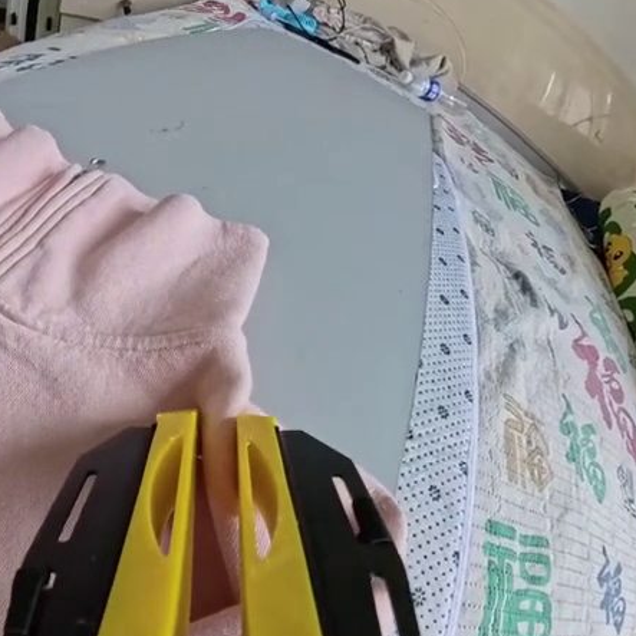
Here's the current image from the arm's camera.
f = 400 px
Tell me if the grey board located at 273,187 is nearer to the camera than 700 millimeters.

yes

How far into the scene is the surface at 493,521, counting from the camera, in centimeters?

I'd estimate 28.7 centimeters.

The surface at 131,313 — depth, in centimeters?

The surface at 131,313 sits about 20.8 centimeters away.

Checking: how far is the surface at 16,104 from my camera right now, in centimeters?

About 33.1 centimeters from the camera.

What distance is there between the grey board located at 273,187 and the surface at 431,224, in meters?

roughly 0.239 meters

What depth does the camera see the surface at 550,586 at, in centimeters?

29.0 centimeters or so.

